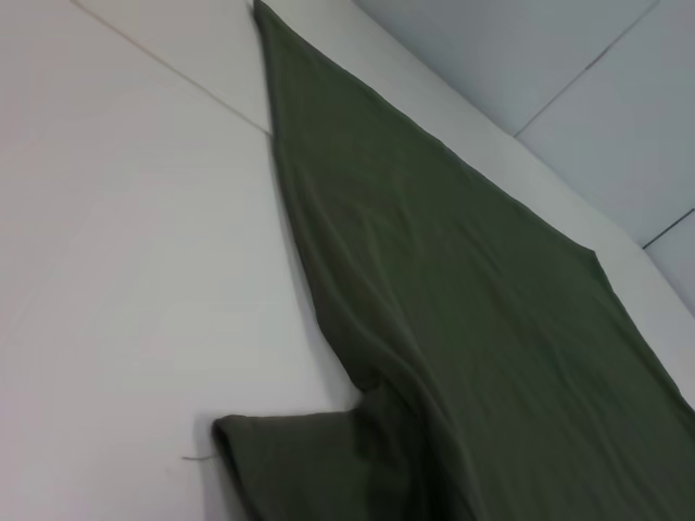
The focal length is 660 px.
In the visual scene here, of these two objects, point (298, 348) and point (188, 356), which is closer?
point (188, 356)

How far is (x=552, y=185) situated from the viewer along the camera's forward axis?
1047 mm

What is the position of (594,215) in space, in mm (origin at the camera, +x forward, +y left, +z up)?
(1139, -435, 85)

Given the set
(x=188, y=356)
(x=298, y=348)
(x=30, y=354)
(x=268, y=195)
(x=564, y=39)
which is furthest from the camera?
(x=564, y=39)

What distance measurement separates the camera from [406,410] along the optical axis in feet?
0.927

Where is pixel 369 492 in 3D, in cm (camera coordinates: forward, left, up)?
(24.8, -1.1, -8.5)

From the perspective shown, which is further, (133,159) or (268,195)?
(268,195)

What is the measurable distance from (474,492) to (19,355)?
174 millimetres

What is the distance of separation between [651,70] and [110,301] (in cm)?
106.4

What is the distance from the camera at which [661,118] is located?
112.1cm

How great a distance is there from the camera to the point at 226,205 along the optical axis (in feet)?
1.058

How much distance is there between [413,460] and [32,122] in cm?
20.3

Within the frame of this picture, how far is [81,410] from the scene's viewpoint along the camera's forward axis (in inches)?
7.44

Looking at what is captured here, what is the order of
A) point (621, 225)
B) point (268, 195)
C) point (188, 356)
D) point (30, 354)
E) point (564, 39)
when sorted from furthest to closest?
point (621, 225), point (564, 39), point (268, 195), point (188, 356), point (30, 354)

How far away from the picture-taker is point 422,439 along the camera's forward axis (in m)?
0.273

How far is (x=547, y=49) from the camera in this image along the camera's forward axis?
1015mm

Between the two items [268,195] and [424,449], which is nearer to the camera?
[424,449]

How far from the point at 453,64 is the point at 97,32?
0.742 m

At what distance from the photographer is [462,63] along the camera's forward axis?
1008mm

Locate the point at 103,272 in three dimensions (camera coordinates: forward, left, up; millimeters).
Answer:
(232, 82, -3)

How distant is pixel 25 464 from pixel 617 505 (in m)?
0.345

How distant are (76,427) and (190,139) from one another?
0.194 meters

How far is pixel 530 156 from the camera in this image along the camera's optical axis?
1.092m
